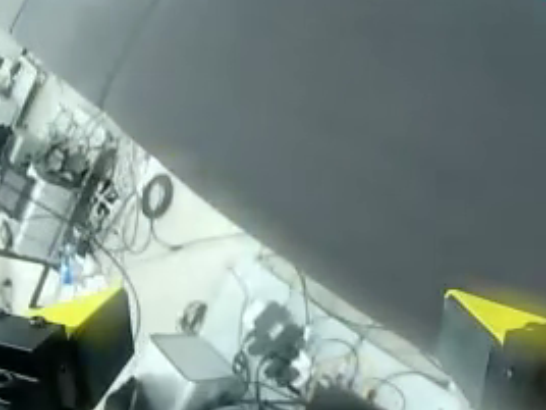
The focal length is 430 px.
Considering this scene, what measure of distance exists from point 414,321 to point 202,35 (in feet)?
1.703

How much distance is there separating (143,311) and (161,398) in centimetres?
64.2

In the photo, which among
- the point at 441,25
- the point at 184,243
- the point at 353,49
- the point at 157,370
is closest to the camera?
the point at 441,25

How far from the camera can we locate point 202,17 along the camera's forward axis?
2.132ft

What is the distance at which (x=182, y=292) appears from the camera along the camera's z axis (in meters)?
1.593

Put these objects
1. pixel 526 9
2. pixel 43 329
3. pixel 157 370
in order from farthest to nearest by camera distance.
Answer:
pixel 157 370
pixel 526 9
pixel 43 329

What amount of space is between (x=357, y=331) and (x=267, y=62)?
2.549ft

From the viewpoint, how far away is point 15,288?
99.29 inches

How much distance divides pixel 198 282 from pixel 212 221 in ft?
0.765

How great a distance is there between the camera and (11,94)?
331.5 centimetres

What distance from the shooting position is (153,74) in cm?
69.3

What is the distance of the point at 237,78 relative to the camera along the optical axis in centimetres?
56.7

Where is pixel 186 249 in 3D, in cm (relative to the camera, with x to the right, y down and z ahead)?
(-33.2, 17.6, 163.1)

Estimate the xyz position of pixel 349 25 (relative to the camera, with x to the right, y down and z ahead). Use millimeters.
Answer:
(91, -212, 476)

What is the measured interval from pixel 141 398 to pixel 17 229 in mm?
1280

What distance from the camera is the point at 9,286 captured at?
2.584m

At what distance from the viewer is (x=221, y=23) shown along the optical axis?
617 mm

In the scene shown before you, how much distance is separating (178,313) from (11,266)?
5.970 ft

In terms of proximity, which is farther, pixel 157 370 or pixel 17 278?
pixel 17 278

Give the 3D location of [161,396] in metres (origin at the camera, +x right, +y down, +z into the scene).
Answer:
(-0.315, 0.553, 1.116)

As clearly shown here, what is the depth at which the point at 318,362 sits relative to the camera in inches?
43.07

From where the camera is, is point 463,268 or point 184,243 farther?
point 184,243

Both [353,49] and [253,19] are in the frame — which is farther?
[253,19]
